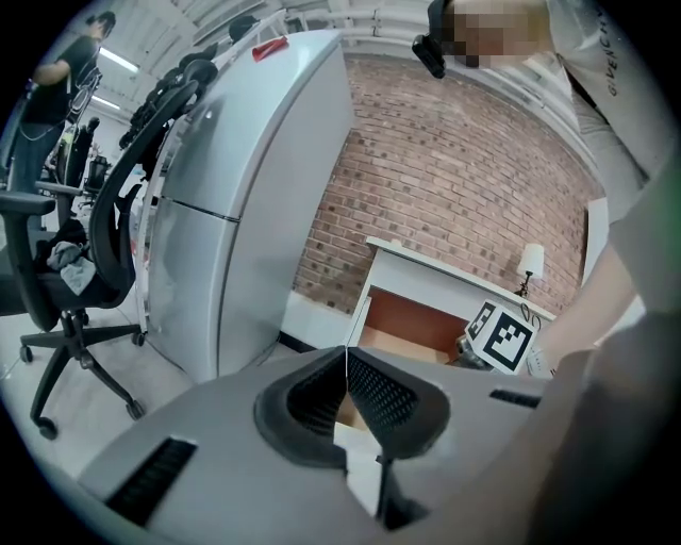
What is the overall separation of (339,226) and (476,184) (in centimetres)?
85.9

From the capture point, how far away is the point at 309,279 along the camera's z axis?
3.094 ft

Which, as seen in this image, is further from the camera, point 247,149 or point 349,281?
point 349,281

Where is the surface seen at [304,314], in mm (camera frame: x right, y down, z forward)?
(-233, 266, 939)

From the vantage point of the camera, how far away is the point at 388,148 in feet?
2.63

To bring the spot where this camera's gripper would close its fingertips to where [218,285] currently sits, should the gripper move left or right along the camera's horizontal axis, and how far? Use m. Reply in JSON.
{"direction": "left", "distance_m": 0.349}

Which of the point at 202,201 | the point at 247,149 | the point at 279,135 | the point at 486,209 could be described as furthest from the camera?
the point at 486,209

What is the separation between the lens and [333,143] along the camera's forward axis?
68.4cm

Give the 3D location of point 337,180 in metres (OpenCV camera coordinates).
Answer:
(-0.033, -0.529, 0.870)

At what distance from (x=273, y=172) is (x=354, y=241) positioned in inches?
21.59

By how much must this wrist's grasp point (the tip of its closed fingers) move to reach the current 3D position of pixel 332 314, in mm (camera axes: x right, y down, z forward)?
(-71, 202, 803)

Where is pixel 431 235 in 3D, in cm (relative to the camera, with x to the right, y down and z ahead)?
(47.9, -19.0, 80.3)

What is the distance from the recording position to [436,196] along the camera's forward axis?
0.78 m

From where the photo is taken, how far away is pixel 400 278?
33.0cm

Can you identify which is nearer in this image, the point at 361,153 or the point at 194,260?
the point at 194,260

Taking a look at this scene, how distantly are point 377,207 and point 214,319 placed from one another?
0.88 m

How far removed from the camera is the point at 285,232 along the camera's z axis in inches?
24.80

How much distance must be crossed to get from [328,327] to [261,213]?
2.351 feet

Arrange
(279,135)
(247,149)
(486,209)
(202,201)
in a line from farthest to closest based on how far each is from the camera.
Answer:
(486,209) → (279,135) → (202,201) → (247,149)

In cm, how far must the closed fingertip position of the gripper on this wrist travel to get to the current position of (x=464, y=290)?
32.0

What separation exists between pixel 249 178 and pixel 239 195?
5.1 cm

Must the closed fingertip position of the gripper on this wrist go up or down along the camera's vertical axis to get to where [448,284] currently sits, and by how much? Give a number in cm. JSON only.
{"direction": "up", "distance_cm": 2.3}

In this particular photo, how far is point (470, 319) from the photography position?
0.30 metres

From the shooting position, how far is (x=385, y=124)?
0.79 metres

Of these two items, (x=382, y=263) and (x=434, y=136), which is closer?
(x=382, y=263)

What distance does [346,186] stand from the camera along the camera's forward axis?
0.86 m

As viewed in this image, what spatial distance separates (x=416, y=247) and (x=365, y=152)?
2.080ft
